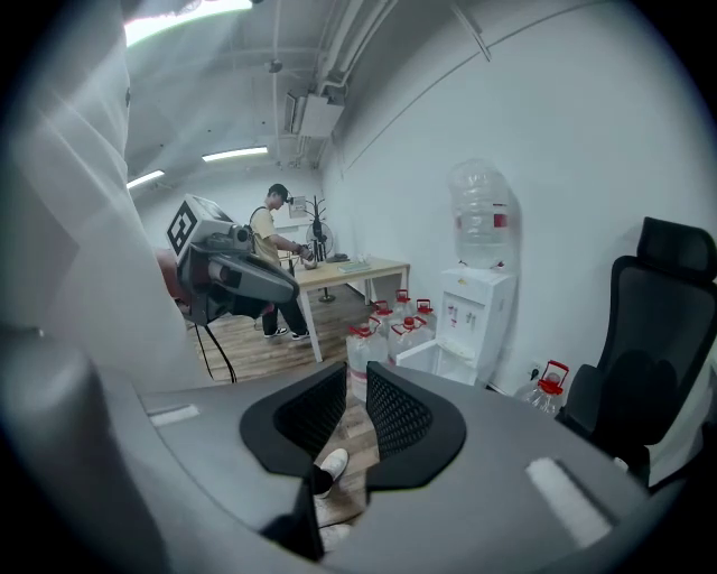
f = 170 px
Q1. Looking at this photo, is point (483, 248) or point (236, 174) farther from where the picture was taken? Answer in JSON.
A1. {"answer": "point (236, 174)"}

Q2. Looking at this photo, is point (220, 380) or point (347, 238) farther from where the picture was taken? Answer in JSON.
A2. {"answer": "point (347, 238)"}

Q3. Looking at this photo, is point (472, 159) or point (266, 278) farther from where the picture was taken? Answer in JSON.
A3. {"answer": "point (472, 159)"}

Q4. Please tell me the depth of point (397, 201) as seen from the camera. Report lengths in inches. Answer in JSON.
A4. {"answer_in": 60.5}

Q5. need distance point (483, 248) to point (397, 201)
Report lengths in inches. Answer in JSON.
A5. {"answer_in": 43.4}

Q6. Any idea how far point (472, 159) is from point (266, 278)? Report lengths in inches. Answer in JSON.
A6. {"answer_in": 36.4}

Q7. Measure the straight-line distance from point (236, 174) to point (220, 380). Report lengths in inches. Answer in JSON.
A7. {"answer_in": 182.8}

